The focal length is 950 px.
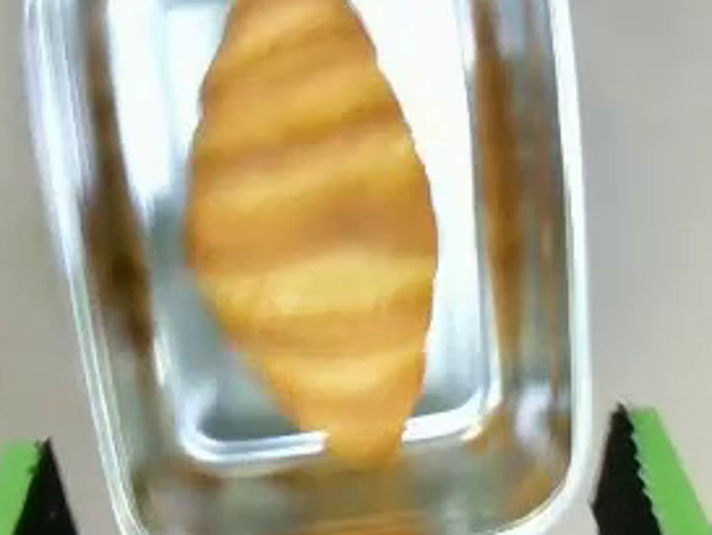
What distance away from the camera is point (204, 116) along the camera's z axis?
24.2cm

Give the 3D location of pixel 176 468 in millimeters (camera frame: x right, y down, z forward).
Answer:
(-54, 62, 282)

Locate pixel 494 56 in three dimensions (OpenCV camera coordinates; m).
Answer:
(0.040, -0.060, 0.265)

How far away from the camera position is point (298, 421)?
0.870 feet

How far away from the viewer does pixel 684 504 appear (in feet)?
0.386

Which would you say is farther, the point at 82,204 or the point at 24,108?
the point at 24,108

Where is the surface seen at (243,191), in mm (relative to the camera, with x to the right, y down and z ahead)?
(-28, -19, 236)

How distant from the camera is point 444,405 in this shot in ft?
0.978

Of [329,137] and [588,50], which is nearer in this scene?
[329,137]

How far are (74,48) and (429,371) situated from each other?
0.479 ft

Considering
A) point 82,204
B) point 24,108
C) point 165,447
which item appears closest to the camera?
point 82,204

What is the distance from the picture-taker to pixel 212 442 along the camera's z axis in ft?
0.953

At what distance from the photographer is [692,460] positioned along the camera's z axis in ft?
1.061

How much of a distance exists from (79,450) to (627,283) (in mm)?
185

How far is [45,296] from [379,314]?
0.105 meters

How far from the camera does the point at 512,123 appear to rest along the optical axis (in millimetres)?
264

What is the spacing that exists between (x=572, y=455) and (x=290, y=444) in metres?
0.088

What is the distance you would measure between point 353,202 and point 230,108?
1.56 inches

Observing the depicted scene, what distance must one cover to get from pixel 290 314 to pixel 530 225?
73 millimetres

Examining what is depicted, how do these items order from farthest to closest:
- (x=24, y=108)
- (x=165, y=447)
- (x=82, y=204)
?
(x=165, y=447) → (x=24, y=108) → (x=82, y=204)

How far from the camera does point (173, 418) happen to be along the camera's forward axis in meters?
0.286

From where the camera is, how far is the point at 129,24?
25.2 centimetres

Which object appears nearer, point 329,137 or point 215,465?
point 329,137
